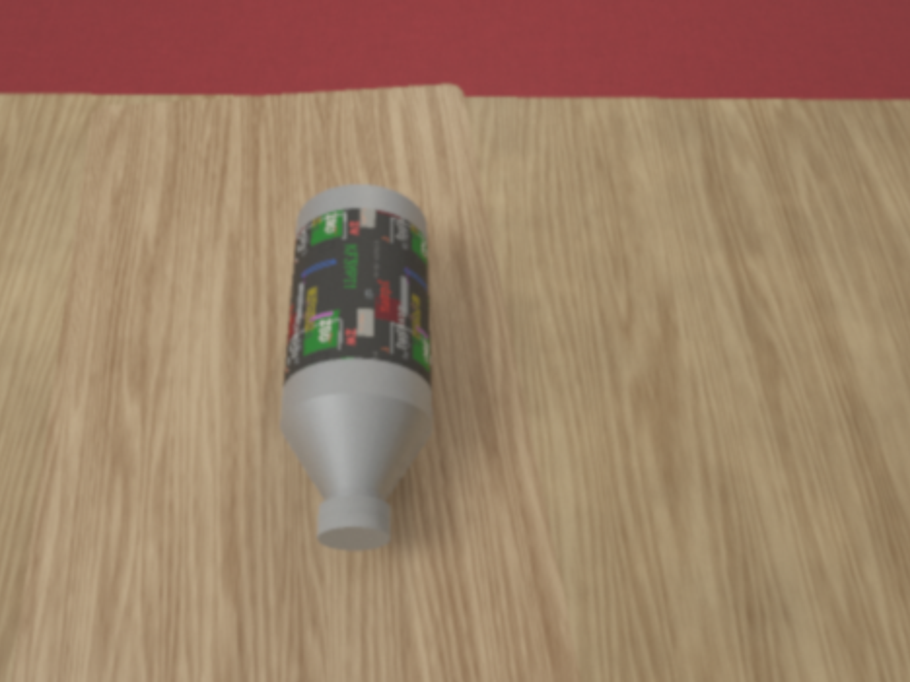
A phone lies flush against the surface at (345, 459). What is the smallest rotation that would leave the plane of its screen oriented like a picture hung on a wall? about 56°
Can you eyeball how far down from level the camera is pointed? about 58°
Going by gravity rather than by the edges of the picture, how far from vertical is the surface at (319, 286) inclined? about 60°
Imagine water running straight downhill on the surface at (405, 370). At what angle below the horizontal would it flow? about 41°
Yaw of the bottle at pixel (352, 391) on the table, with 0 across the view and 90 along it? about 88°
